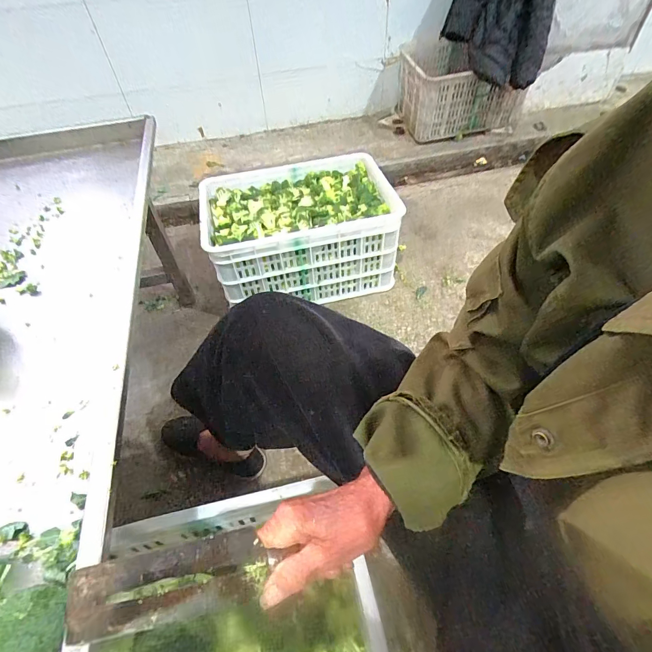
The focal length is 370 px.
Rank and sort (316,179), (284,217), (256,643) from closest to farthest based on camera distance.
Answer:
(256,643)
(284,217)
(316,179)

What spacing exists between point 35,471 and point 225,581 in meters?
0.271

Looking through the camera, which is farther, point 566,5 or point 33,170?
point 566,5

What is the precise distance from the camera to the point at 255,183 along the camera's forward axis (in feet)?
3.506

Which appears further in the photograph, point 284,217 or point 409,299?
point 409,299

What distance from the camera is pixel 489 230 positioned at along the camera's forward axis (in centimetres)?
125.6

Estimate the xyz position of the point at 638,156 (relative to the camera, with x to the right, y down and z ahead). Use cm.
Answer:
(17.9, -9.7, 21.1)

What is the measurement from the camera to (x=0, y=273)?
2.042 ft

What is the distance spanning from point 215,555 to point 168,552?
3.7 cm

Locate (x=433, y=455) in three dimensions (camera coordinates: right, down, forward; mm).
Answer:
(99, 119, 339)

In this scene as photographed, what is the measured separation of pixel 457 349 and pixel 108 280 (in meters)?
0.566

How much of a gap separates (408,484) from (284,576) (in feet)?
0.422

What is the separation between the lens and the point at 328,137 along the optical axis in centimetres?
176.6

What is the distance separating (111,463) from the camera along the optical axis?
37.7 centimetres

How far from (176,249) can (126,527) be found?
36.80 inches

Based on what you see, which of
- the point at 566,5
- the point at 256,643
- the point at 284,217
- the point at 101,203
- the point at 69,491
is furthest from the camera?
the point at 566,5

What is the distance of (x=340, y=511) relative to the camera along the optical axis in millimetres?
319

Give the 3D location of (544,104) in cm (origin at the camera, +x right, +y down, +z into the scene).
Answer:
(97.1, -98.6, 163.9)

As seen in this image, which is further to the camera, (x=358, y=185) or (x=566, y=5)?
(x=566, y=5)

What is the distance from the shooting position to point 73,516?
0.386 metres

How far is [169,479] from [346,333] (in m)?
0.560

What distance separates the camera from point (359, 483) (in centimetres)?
33.8

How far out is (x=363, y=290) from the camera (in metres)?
1.113
